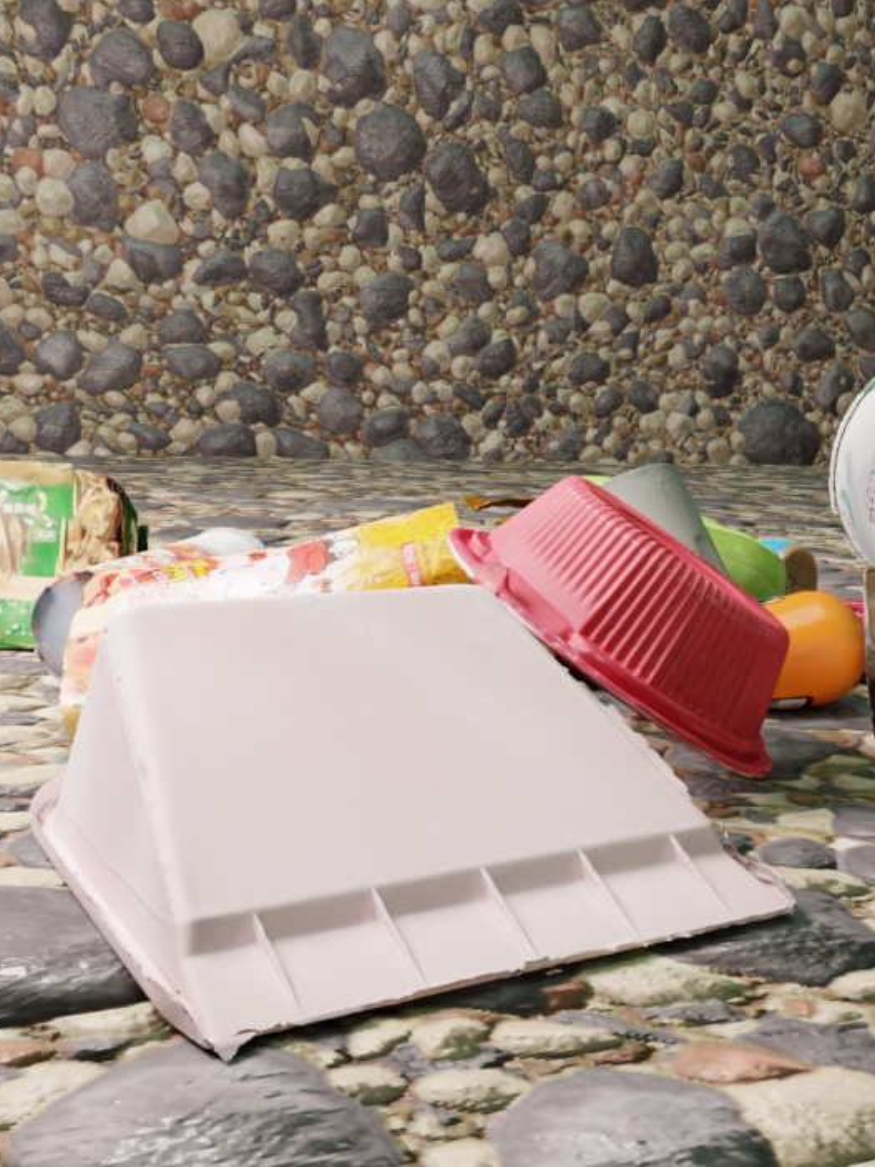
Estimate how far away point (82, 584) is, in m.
0.90
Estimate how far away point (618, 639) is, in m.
0.70
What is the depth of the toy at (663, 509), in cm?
112.3
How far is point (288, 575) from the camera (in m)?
0.75
